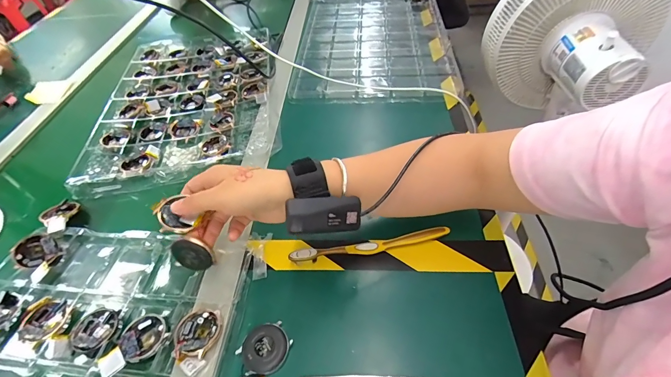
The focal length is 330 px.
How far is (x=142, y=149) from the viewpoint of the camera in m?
0.52

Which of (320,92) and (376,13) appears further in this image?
(376,13)

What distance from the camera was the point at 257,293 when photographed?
1.148ft

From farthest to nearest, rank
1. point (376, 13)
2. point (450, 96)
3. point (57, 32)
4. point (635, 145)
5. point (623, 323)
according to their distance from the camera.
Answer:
1. point (57, 32)
2. point (376, 13)
3. point (450, 96)
4. point (623, 323)
5. point (635, 145)

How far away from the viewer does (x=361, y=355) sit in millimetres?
308

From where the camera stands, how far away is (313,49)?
2.285 ft

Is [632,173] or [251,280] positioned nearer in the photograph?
[632,173]

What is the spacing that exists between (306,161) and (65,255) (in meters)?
0.34

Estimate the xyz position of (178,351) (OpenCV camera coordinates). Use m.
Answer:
(-0.147, 0.153, 0.306)

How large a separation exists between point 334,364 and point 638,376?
0.711 ft

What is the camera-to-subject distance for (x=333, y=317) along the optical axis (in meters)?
0.33

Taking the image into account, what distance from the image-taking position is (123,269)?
38.8 cm

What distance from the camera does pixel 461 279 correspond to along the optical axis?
351mm

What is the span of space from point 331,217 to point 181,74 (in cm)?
55.0

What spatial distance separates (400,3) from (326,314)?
2.538 ft

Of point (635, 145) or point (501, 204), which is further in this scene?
point (501, 204)

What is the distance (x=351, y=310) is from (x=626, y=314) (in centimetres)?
22.1

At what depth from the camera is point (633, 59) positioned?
49.8 cm

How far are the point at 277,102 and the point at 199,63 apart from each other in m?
0.25

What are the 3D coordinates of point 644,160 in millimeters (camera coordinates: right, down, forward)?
(187, -17, 198)

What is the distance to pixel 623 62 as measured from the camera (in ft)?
1.65

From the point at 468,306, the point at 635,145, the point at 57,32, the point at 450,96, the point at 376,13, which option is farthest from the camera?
the point at 57,32

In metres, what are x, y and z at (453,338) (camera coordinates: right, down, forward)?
(0.113, 0.145, 0.315)
